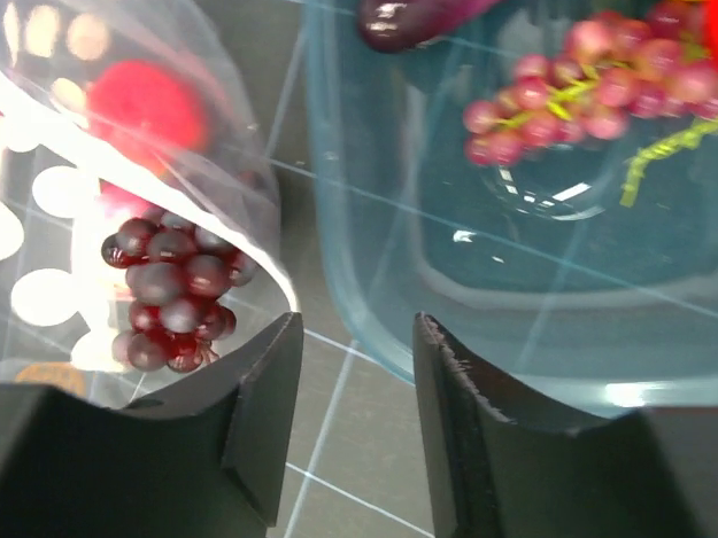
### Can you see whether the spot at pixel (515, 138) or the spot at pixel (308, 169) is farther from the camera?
the spot at pixel (308, 169)

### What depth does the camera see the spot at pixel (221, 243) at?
22.0cm

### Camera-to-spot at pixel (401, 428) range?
31.9cm

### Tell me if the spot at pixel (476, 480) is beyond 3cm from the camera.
yes

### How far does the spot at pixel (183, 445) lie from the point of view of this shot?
5.4cm

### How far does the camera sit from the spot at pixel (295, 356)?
13.8cm

